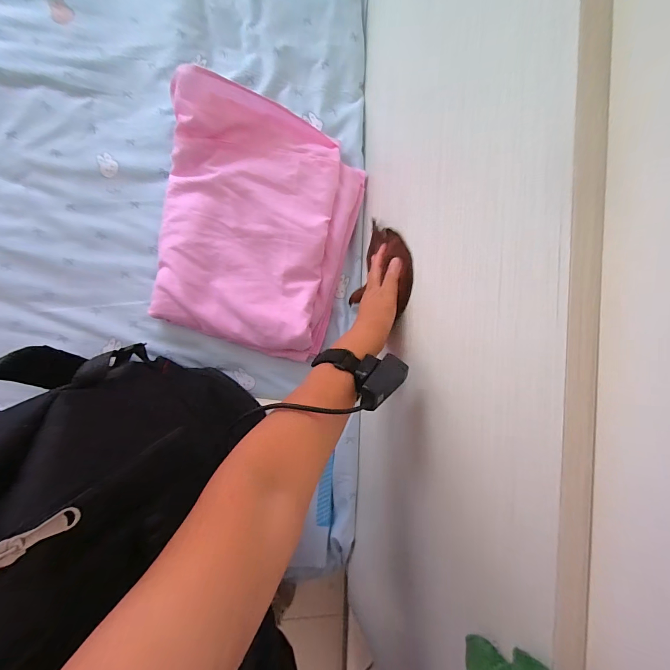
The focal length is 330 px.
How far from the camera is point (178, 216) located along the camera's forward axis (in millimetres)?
543

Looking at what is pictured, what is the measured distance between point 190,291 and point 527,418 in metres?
0.509

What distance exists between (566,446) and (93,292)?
0.705 meters

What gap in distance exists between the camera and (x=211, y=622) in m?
0.178

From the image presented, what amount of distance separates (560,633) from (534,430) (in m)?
0.141

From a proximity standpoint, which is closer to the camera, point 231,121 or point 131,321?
point 231,121

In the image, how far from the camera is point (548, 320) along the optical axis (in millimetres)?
242

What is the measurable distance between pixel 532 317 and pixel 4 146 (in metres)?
0.838

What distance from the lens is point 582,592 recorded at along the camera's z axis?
239 millimetres

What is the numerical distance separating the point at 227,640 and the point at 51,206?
2.318 ft

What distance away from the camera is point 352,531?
1.963ft

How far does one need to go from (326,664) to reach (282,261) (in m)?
1.259

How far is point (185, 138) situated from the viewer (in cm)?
50.2

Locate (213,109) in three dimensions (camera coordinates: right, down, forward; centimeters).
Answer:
(-18.5, -34.4, 49.7)

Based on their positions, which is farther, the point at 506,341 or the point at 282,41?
the point at 282,41

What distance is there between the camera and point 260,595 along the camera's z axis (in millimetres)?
222

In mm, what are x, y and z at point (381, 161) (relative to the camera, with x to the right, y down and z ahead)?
(82, -305, 572)

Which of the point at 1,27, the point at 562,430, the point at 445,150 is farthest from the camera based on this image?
the point at 1,27

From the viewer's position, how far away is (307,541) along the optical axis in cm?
65.5

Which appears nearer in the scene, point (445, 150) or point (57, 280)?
point (445, 150)

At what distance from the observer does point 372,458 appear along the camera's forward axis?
537mm

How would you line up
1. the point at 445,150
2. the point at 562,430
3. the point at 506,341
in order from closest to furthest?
the point at 562,430
the point at 506,341
the point at 445,150

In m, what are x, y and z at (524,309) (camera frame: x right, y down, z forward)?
(0.154, -0.021, 0.265)
